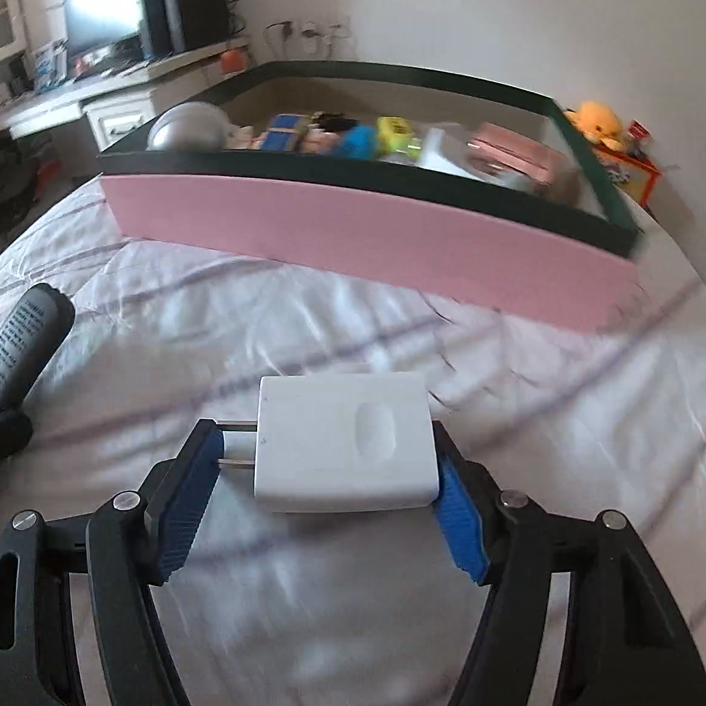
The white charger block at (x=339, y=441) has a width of 4.6 cm.
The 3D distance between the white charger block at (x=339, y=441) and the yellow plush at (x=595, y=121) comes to 115.6 cm.
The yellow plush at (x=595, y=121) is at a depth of 69.5 cm.
